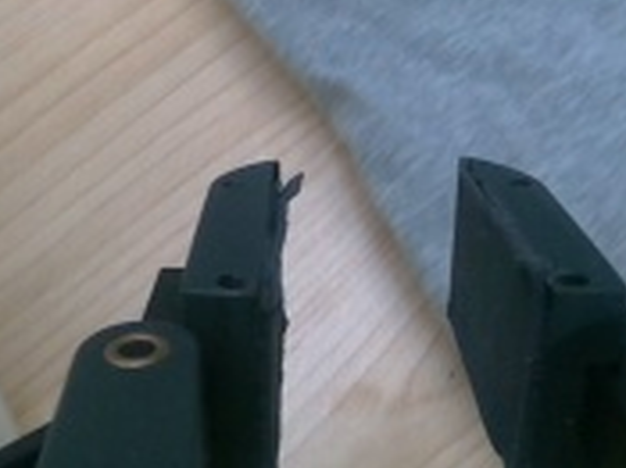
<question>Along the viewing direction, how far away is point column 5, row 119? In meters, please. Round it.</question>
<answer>Roughly 0.21 meters.</answer>
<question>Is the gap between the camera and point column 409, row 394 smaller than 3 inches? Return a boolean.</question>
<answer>False</answer>
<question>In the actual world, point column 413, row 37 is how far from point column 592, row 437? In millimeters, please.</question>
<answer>Roughly 138 millimeters.</answer>
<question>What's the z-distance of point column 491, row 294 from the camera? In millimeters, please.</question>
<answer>Roughly 93 millimeters.</answer>
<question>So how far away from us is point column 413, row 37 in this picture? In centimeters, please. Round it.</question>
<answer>Roughly 20 centimeters.</answer>
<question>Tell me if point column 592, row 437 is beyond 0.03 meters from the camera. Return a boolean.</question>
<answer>True</answer>
